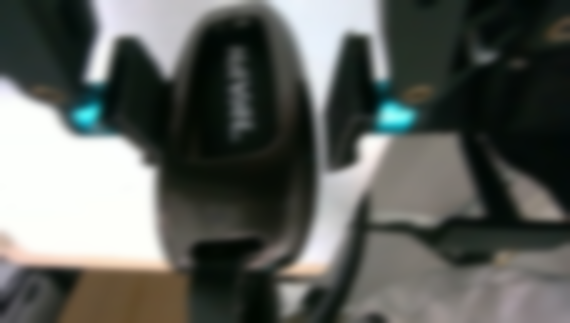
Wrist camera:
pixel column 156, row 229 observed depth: 43.9 centimetres
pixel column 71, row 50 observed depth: 6.0 centimetres
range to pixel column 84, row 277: 171.0 centimetres
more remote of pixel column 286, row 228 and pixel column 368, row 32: pixel column 368, row 32
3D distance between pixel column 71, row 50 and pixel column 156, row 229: 42.6 centimetres
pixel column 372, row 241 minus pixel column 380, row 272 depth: -40.2 centimetres
